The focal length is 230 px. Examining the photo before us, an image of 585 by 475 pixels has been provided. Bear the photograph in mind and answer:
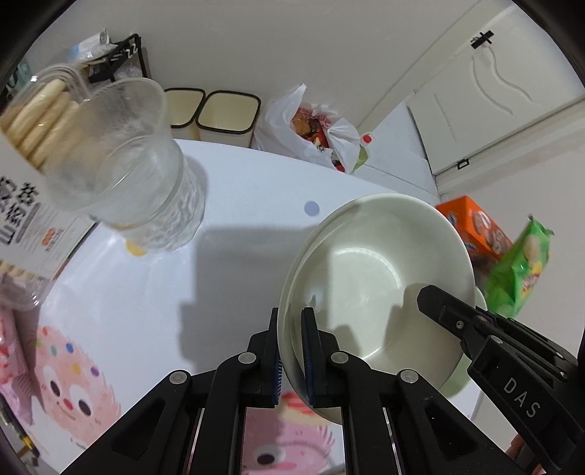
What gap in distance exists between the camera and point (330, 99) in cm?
66.7

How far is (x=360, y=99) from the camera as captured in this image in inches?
25.09

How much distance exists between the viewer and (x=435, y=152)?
45.39 inches

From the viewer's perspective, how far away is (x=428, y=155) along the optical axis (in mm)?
1209

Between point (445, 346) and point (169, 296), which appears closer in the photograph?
point (445, 346)

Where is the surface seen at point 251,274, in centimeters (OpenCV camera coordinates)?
(-3.4, 1.4, 17.9)

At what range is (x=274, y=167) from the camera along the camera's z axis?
0.639ft

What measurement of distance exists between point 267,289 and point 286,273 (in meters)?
0.020

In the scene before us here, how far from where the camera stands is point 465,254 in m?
0.096

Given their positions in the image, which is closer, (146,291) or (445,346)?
(445,346)

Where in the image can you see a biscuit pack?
(33, 219)

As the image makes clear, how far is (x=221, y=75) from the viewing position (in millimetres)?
572

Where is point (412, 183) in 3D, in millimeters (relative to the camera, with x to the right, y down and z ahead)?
(693, -427, 1134)

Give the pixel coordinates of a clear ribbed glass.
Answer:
[139,183]

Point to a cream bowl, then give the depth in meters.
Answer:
(377, 270), 0.138 meters

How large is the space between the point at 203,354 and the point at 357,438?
153mm

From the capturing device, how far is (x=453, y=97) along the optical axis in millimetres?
901

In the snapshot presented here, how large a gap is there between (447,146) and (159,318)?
5.220 feet

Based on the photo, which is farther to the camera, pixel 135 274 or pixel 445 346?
pixel 135 274

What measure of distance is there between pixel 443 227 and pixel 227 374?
0.117m
